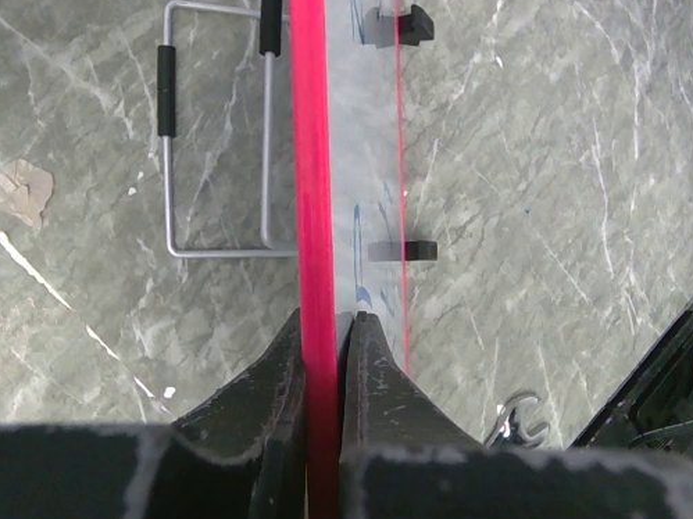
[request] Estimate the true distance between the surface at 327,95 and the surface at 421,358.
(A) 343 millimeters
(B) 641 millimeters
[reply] A
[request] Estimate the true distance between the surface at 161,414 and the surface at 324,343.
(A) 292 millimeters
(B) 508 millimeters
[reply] A
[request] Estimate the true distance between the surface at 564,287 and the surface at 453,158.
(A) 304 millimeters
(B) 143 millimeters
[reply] B
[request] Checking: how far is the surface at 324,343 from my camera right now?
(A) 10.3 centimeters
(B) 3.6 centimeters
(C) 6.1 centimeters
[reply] A
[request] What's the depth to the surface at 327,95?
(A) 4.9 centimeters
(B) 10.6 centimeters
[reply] B
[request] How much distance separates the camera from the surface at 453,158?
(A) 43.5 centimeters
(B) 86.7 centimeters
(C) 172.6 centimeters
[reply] A
